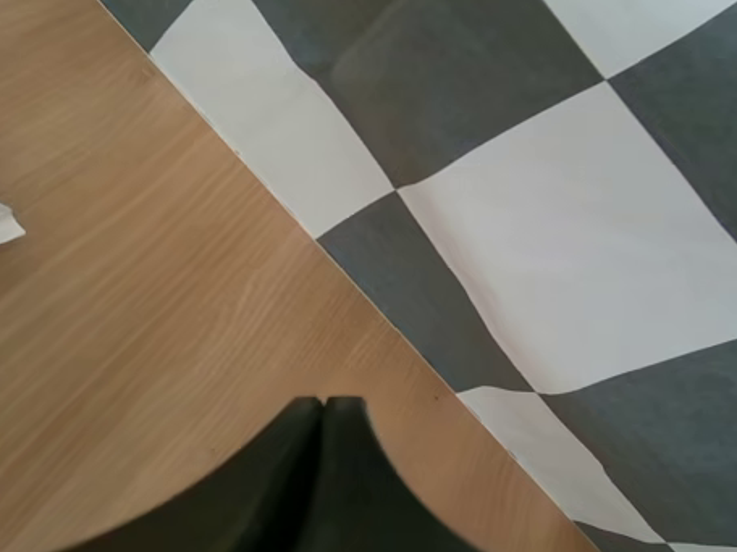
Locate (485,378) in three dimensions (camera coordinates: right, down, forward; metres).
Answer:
(0.080, 0.069, 0.425)

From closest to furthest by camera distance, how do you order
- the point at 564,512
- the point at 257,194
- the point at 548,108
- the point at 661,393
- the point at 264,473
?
the point at 264,473, the point at 548,108, the point at 661,393, the point at 257,194, the point at 564,512

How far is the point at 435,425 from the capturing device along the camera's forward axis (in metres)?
0.436

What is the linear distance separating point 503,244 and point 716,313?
0.109m

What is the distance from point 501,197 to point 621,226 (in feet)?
0.192

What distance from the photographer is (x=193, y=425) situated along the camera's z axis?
0.323 m

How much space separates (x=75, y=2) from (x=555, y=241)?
0.301 m

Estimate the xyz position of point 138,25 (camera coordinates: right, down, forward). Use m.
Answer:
(-0.137, -0.150, 0.371)

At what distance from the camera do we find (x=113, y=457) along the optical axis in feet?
0.966

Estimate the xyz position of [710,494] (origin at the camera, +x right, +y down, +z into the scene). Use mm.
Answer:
(209, 134, 375)

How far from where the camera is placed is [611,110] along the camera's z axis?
0.244m

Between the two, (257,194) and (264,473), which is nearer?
(264,473)

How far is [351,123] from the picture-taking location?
13.75 inches

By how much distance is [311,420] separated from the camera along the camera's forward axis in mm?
106

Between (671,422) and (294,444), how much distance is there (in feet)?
1.063

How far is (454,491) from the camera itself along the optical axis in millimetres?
426

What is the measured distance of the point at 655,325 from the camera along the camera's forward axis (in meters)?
0.316

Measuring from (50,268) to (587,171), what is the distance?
0.254 metres

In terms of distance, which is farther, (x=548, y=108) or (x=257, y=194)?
(x=257, y=194)

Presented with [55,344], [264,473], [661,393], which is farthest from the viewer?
[661,393]

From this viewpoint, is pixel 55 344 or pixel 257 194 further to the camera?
pixel 257 194

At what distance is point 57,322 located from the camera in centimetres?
29.9

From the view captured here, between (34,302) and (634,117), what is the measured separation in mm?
276
